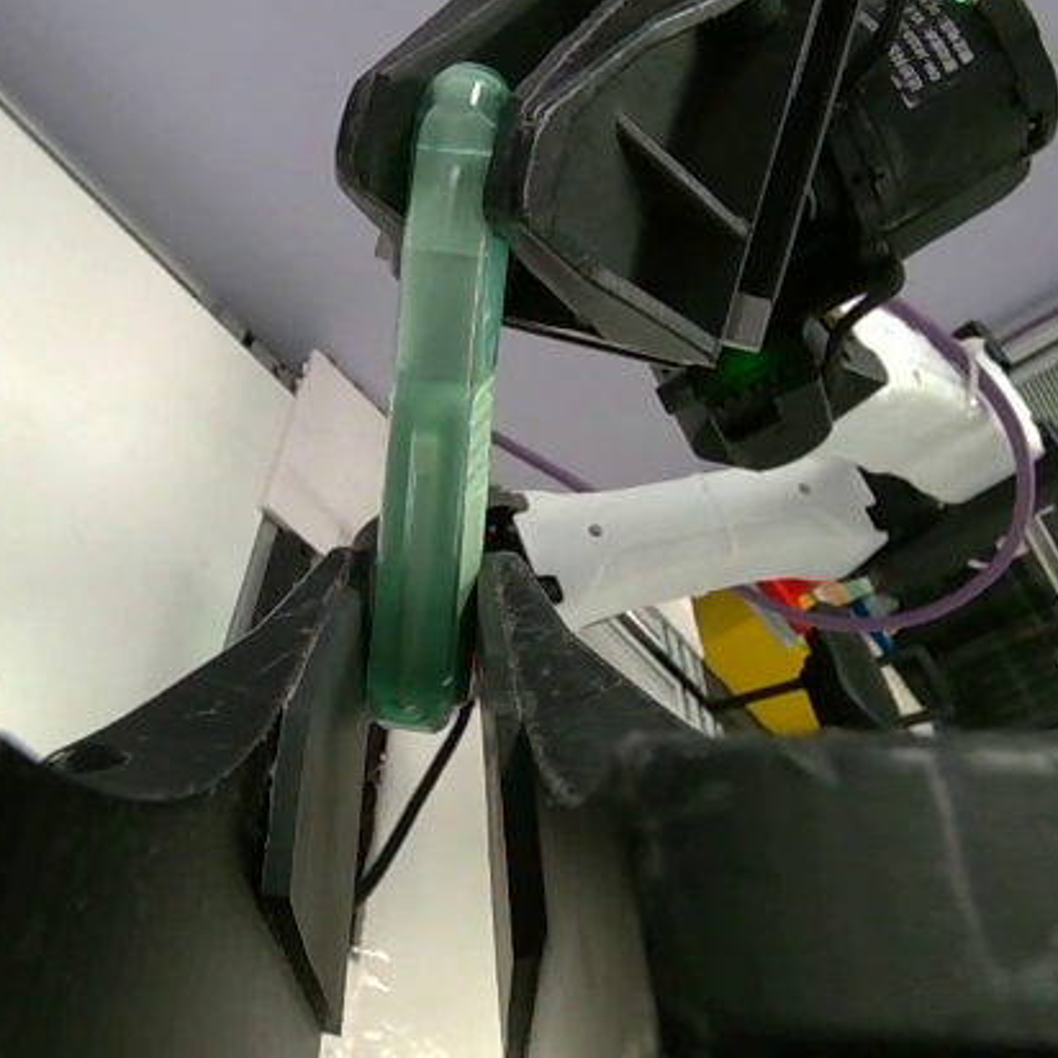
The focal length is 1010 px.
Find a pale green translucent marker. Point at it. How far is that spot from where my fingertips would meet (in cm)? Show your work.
Where the fingertips would meet: at (424, 566), depth ~ 14.9 cm
Pale green translucent marker: at (453, 263), depth ~ 11.9 cm
Ahead = object depth - fingertip depth = 11.9 - 14.9 = -3.0 cm
Right of the fingertips ~ 0.5 cm
Down from the fingertips ~ -3.9 cm
Straight-line distance = sqrt(ahead**2 + right**2 + down**2) = sqrt((-3.0)**2 + 0.5**2 + (-3.9)**2) = 4.9 cm
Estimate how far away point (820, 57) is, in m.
0.190
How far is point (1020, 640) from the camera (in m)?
3.609
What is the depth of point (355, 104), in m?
0.119
